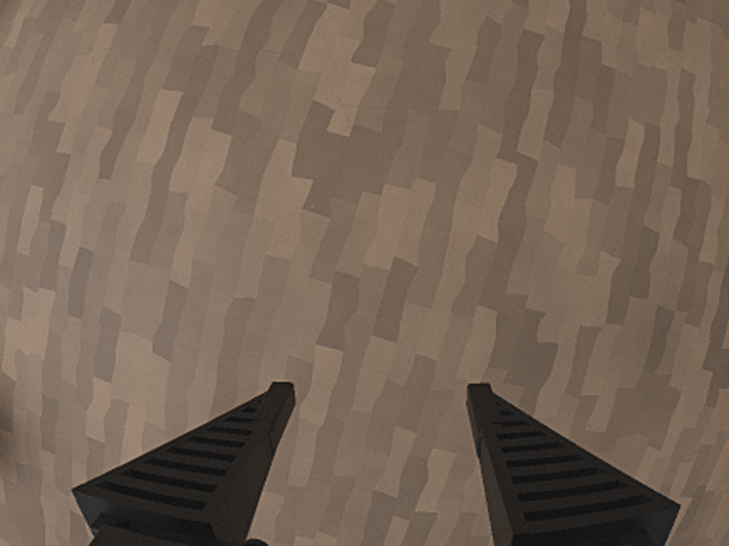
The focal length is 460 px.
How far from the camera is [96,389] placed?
24.0 centimetres

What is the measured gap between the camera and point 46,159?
0.764 ft

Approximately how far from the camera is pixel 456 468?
24.3 centimetres

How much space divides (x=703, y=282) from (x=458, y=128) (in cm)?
18.6

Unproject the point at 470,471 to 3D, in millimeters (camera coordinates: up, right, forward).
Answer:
(-114, 58, 243)

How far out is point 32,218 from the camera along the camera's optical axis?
0.235 metres

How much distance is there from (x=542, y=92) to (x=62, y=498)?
40.0cm

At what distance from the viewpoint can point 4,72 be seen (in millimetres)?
229

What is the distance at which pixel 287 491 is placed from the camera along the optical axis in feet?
0.798

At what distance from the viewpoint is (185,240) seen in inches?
9.28

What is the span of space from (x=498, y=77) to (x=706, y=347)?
0.716 ft

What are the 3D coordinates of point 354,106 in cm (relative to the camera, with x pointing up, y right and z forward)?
(8.7, -0.6, 23.2)

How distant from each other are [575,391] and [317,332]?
14.9 cm

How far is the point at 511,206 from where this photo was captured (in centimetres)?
23.5

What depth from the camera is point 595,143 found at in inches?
9.17

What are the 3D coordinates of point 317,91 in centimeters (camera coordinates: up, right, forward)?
(9.6, -2.6, 23.1)
